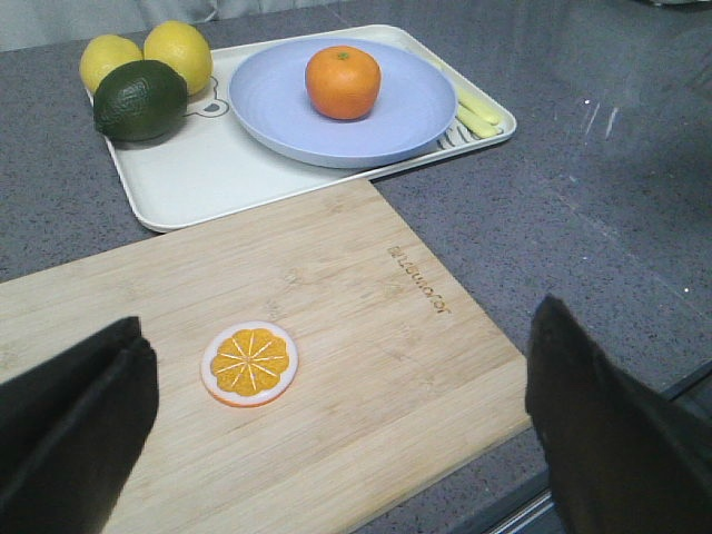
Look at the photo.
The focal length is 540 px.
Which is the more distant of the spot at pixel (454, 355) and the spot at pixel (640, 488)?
the spot at pixel (454, 355)
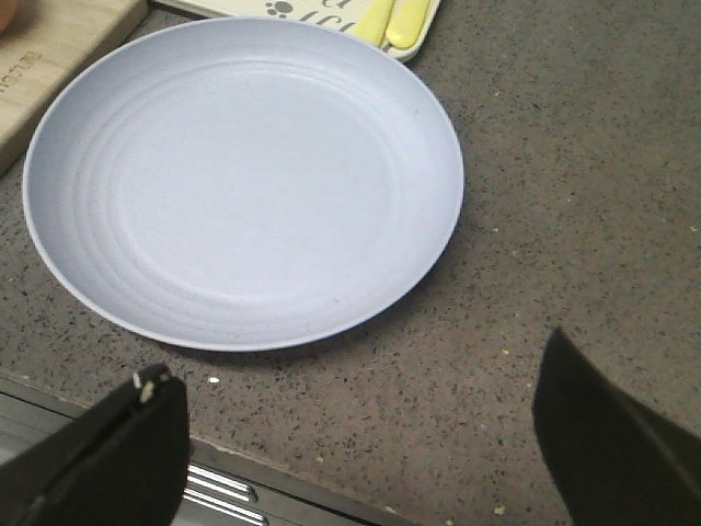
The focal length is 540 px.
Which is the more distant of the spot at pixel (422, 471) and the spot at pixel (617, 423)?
the spot at pixel (422, 471)
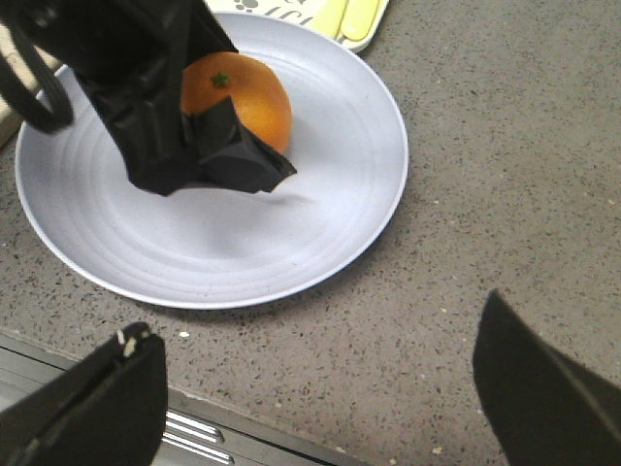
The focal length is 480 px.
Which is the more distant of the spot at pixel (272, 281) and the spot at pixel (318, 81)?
the spot at pixel (318, 81)
